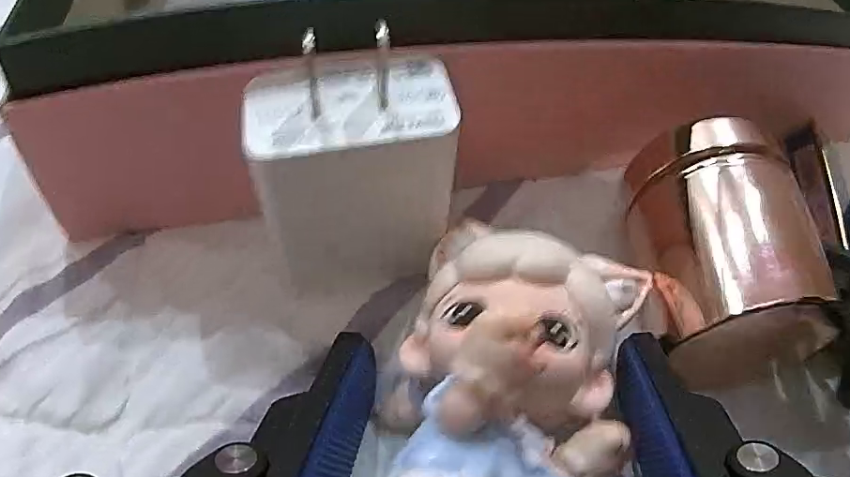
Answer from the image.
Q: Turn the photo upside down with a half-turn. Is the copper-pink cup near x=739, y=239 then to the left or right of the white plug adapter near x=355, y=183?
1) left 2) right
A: 1
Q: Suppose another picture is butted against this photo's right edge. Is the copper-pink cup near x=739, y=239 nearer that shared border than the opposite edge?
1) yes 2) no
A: 1
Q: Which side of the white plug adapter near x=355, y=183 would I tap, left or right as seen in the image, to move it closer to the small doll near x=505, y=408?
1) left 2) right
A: 1
